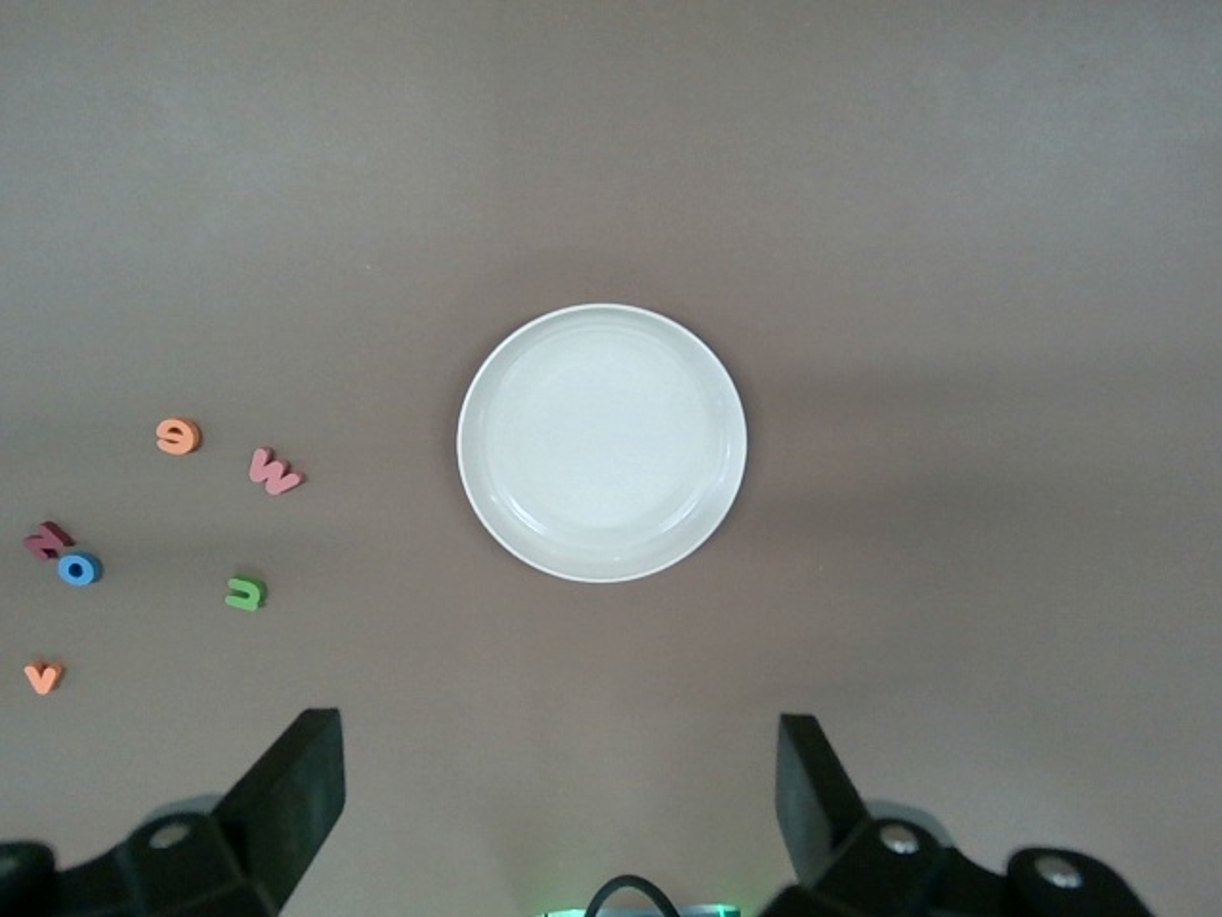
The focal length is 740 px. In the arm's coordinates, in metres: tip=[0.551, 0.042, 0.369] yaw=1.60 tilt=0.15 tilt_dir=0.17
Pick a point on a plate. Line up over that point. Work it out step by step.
Plate: pixel (600, 421)
Where the gripper would land: (583, 409)
Offset right in the picture: about 0.013 m
Offset up in the picture: about -0.009 m
Picture right, in the arm's axes = (cos(yaw), sin(yaw)) = (cos(1.60), sin(1.60)) = (-0.029, 1.000)
Picture up, in the arm's axes = (-sin(yaw), cos(yaw)) = (-1.000, -0.029)
Move = offset right * picture right + offset up * picture up = 0.013 * (-0.029, 1.000) + (-0.009) * (-1.000, -0.029) = (0.009, 0.013) m
Target = tip + move = (0.551, 0.042) + (0.009, 0.013) = (0.560, 0.055) m
Length of the move = sqrt(0.009^2 + 0.013^2) = 0.016 m
Lined up before the move (within 0.02 m)? 0.016 < 0.02, so yes
